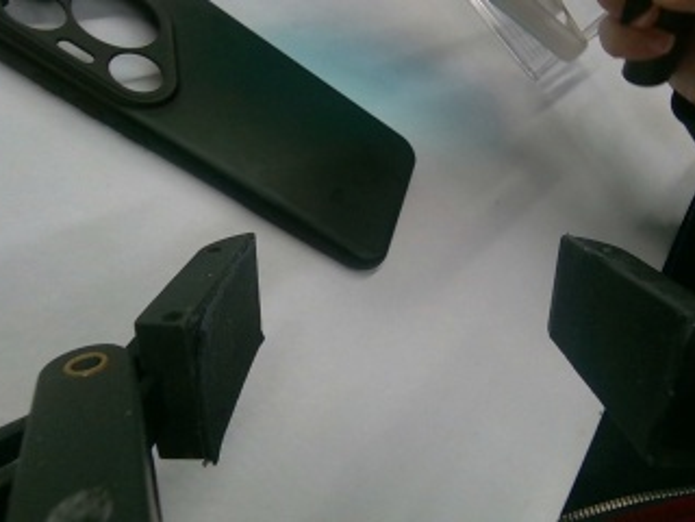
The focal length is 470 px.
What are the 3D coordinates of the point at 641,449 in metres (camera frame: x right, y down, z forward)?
(0.049, 0.031, 0.076)

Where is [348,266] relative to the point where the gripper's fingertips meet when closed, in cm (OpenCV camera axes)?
(-1.2, 0.0, 8.2)

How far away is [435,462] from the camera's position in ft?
0.586

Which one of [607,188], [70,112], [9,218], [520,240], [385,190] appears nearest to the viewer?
[9,218]

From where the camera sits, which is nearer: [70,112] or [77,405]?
[77,405]

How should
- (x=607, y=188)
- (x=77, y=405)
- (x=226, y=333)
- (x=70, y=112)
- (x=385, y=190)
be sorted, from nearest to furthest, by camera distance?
(x=77, y=405) < (x=226, y=333) < (x=70, y=112) < (x=385, y=190) < (x=607, y=188)

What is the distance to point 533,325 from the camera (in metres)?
0.235

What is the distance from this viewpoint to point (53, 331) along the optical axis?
0.445ft

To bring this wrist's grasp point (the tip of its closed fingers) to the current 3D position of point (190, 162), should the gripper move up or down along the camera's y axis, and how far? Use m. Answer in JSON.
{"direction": "up", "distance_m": 0.038}

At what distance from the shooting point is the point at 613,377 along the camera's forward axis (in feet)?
0.273

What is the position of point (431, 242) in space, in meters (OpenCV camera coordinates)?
(0.040, -0.009, 0.223)

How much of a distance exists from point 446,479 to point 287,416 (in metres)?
0.068

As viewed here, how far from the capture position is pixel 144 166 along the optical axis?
0.168 metres

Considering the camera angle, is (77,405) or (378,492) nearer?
(77,405)

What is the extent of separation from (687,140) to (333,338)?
443 millimetres

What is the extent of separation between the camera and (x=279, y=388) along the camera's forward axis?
161 mm

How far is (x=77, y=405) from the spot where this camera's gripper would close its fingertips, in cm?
7.1

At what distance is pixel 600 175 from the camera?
0.332m

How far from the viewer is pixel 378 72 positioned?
0.254 m

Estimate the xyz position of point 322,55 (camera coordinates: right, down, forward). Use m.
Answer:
(-0.012, -0.103, 0.238)

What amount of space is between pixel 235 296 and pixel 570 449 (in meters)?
0.194

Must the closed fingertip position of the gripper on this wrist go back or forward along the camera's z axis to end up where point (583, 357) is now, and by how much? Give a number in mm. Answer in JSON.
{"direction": "back", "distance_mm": 18}

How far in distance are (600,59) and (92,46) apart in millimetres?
410

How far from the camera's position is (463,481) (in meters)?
0.181

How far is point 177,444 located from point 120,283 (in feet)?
0.295

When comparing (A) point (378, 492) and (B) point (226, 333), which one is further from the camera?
(A) point (378, 492)

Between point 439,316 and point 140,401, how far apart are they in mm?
160
